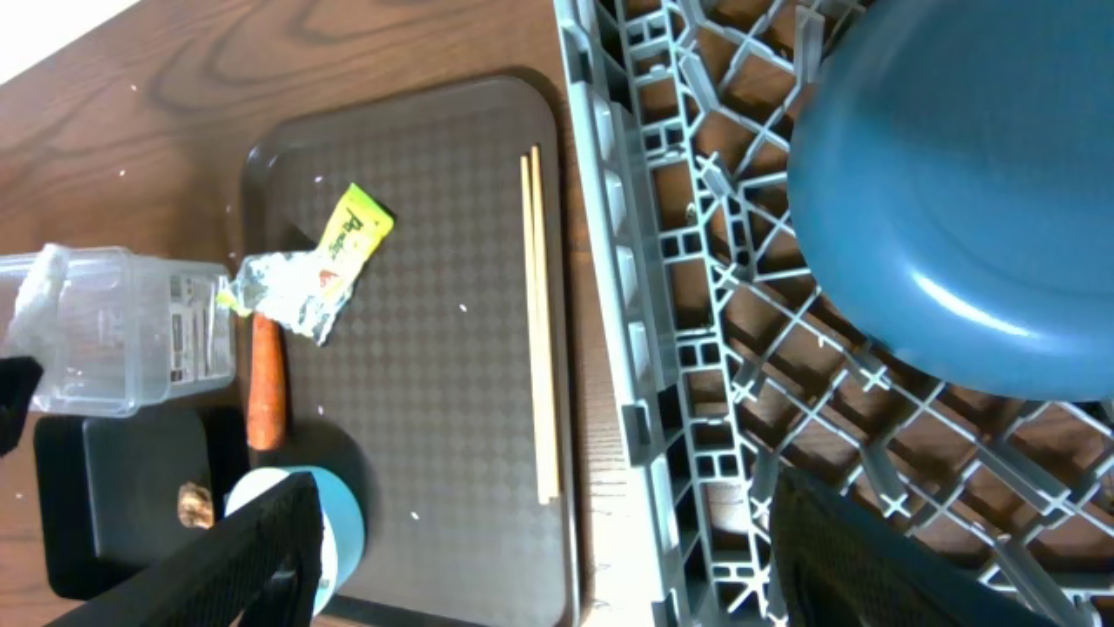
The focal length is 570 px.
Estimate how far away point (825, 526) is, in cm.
8.5
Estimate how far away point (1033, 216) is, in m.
0.196
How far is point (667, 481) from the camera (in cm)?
29.4
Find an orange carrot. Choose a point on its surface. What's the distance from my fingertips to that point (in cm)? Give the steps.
Where the fingertips would meet: pixel (550, 518), depth: about 9.5 cm
Orange carrot: pixel (268, 364), depth: about 47.5 cm
Ahead = object depth - fingertip depth = 47.5 - 9.5 = 38.0 cm
Right of the fingertips: about -23.8 cm
Down from the fingertips: about 1.1 cm
Distance = sqrt(ahead^2 + right^2 + down^2) = sqrt(38.0^2 + (-23.8)^2 + 1.1^2) = 44.9 cm
